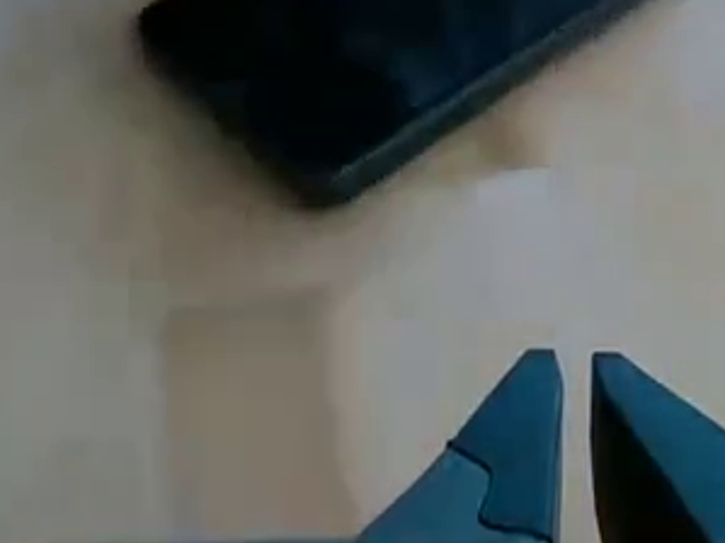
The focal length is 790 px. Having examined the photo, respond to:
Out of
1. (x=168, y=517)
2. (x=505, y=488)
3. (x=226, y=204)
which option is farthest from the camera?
(x=226, y=204)

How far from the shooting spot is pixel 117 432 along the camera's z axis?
156mm

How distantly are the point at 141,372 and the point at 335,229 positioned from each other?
0.049 metres

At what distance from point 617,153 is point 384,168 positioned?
5.8 cm

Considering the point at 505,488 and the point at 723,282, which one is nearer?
the point at 505,488

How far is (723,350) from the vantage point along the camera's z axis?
15.4cm

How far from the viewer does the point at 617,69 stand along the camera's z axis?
0.669ft

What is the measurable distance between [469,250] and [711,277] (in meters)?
0.055

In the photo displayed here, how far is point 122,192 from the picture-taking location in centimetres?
19.1

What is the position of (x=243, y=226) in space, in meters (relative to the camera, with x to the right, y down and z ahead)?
(-0.025, -0.010, 0.181)

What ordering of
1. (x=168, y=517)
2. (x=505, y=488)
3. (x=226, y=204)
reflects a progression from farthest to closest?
(x=226, y=204), (x=168, y=517), (x=505, y=488)

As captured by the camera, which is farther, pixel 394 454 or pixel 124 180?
pixel 124 180

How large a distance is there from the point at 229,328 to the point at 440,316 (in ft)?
0.140

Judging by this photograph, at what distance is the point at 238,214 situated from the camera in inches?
7.22

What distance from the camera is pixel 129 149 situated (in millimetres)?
198

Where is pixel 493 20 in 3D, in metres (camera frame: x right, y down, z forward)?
(0.034, -0.065, 0.198)

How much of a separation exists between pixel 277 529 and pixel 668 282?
9.4cm

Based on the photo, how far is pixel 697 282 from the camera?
0.535 feet

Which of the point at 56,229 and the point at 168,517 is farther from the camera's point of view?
the point at 56,229

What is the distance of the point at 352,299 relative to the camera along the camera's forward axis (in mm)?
168

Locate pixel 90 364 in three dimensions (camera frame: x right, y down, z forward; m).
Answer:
(-0.051, 0.018, 0.165)

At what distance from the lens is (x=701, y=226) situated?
0.564ft

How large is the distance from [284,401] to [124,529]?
0.112ft
